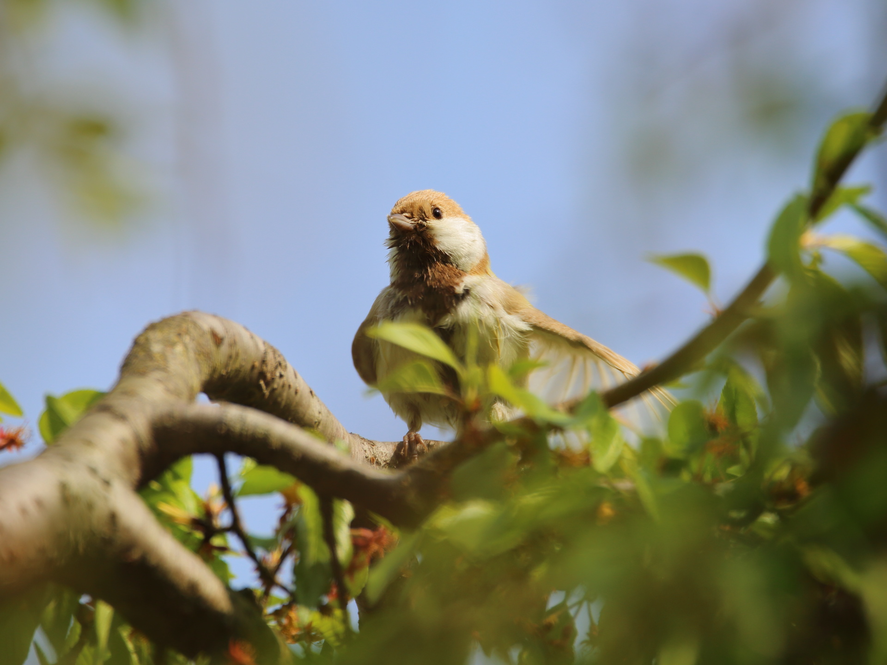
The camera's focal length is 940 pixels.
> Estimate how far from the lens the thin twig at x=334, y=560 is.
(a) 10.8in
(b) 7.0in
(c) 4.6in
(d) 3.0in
(a)
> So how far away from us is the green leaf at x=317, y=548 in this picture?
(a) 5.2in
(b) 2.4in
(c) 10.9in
(c)
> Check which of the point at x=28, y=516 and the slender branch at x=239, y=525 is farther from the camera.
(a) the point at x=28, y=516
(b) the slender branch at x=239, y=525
(b)
